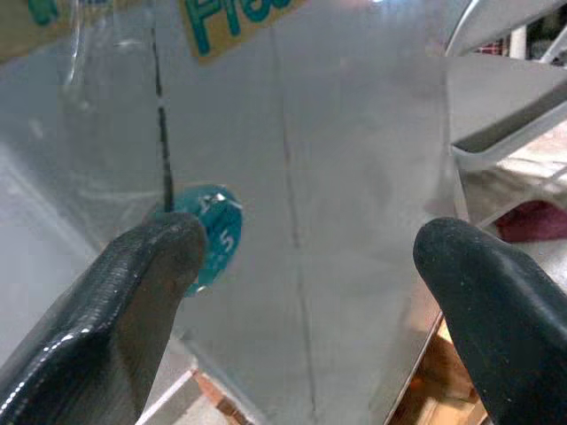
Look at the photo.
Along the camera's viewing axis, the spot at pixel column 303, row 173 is 26 cm out.
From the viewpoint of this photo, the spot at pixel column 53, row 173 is 14 cm away.
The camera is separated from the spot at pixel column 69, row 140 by 14 cm.
